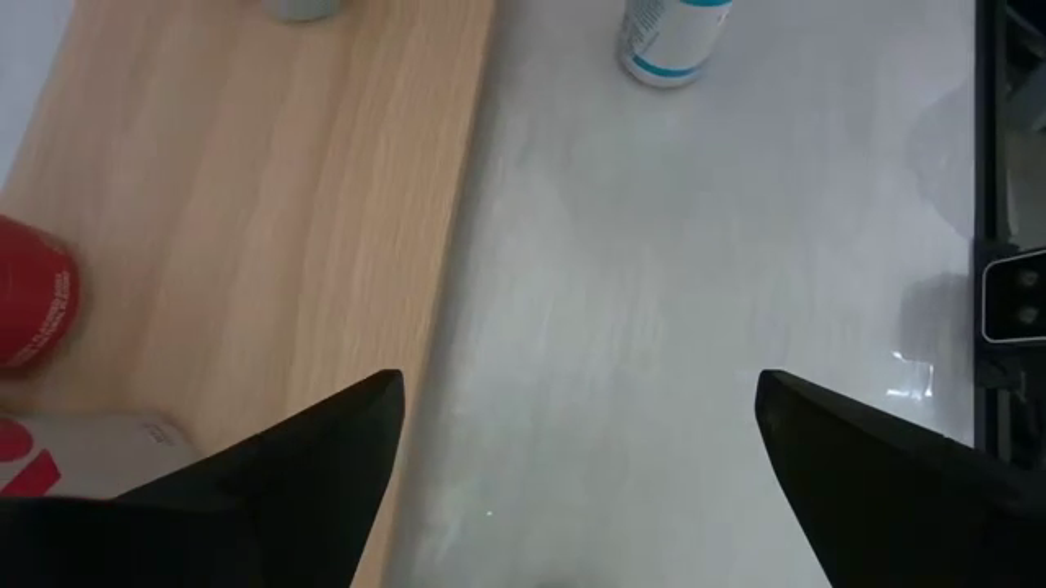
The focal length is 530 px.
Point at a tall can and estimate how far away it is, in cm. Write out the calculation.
Location: (670, 26)
Edges: (620, 44), (713, 44)
Size in pixels = 713 - 620 = 93 px
True size ≈ 4.9 cm
Distance from the camera = focal length × true size / size in pixels = 530 × 4.9 / 93 = 27.9 cm
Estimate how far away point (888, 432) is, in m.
0.075
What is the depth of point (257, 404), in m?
0.214
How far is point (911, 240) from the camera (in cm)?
29.0
